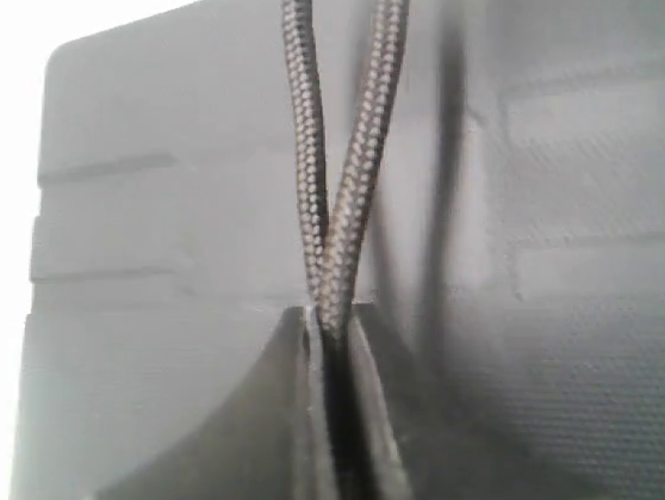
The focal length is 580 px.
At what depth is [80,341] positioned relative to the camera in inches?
8.35

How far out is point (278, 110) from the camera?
0.182 metres

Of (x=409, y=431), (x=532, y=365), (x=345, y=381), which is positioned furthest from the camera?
(x=532, y=365)

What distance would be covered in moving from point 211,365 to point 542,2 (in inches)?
5.43

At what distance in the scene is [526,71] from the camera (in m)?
0.147

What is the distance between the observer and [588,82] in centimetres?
14.0

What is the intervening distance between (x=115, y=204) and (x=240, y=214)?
5.7 cm

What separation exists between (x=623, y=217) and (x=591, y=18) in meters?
0.049

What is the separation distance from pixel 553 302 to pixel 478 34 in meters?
0.072

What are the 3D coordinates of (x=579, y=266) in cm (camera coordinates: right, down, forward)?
(5.7, 0.4, 13.6)

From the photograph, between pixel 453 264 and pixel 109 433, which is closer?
pixel 453 264

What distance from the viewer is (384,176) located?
0.163 metres

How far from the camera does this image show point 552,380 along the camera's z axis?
13.7cm

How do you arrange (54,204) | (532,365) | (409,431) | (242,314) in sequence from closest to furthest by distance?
1. (409,431)
2. (532,365)
3. (242,314)
4. (54,204)

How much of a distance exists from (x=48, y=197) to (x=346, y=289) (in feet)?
0.547

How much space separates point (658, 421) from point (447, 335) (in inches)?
1.87

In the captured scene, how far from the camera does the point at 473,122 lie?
15.2cm

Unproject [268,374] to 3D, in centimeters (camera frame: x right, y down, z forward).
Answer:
(-1.0, 1.8, 8.9)

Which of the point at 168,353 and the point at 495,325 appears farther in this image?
the point at 168,353

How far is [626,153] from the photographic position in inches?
5.28

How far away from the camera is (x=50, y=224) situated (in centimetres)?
22.8

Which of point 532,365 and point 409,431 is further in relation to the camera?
point 532,365

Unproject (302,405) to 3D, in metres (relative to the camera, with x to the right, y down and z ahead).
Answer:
(-0.004, 0.021, 0.079)
